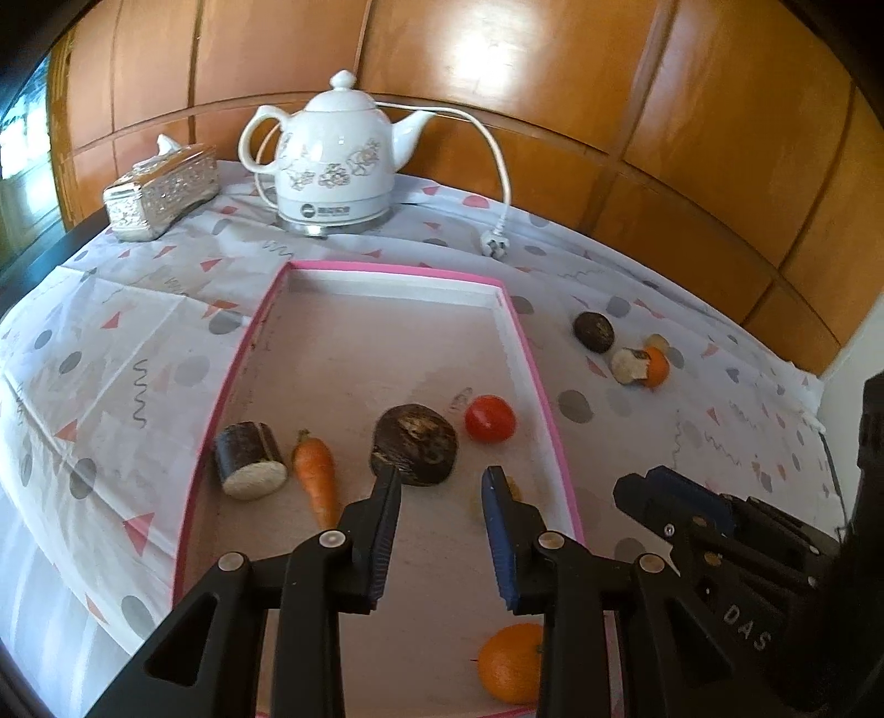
To widen the gap between the tomato @ <489, 417> and the carrot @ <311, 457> by moving only the carrot, should it be shoved left or right in the image? Left.
Seen from the reverse side of a transparent slide of this photo, which side of the tomato @ <489, 417> is the white kettle on: right or left? Right.
To centre the cut dark cylinder @ <250, 464>, which direction would be productive to pan, right or left? Left.
If a photographer sorted just the tomato @ <489, 417> and the white kettle into near and far layers, would the tomato @ <489, 417> go in the foreground or the background? The foreground.
Reading the image line by line, starting at the top like a page of text, which of the white kettle or the carrot comes later? The carrot.
If each object's y is its pixel distance from the top edge of the image, which is farther from zero, the tomato @ <489, 417> or the white kettle? The tomato.
